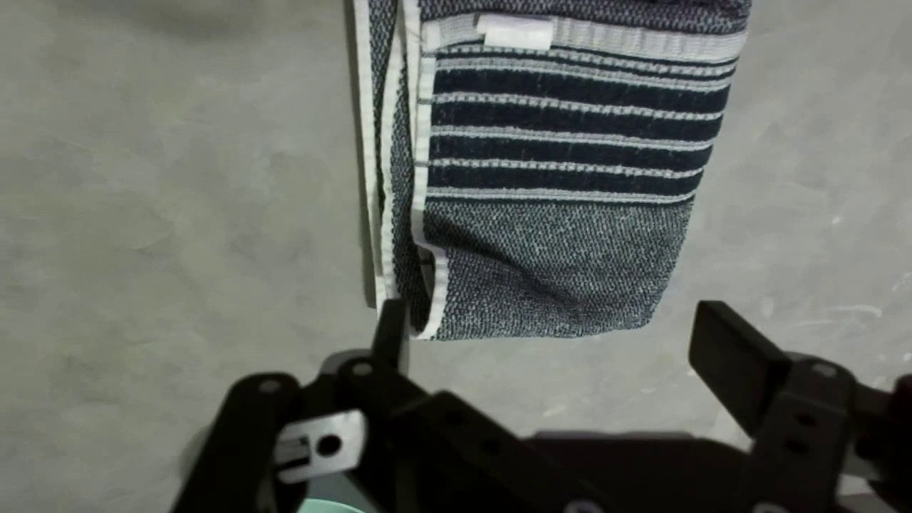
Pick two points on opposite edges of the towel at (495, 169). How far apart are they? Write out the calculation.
Actual span: about 20.8 cm
Endpoints: (366, 169), (702, 169)
Span in pixels = 702 - 366 = 336 px
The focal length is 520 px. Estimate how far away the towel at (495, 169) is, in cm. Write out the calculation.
Depth = focal length * actual span / span in pixels = 520 * 20.8 / 336 = 32.2 cm
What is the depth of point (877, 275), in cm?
44.8
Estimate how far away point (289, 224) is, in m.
0.353
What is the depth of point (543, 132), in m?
0.303
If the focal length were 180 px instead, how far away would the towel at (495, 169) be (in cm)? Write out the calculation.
Depth = focal length * actual span / span in pixels = 180 * 20.8 / 336 = 11.1 cm
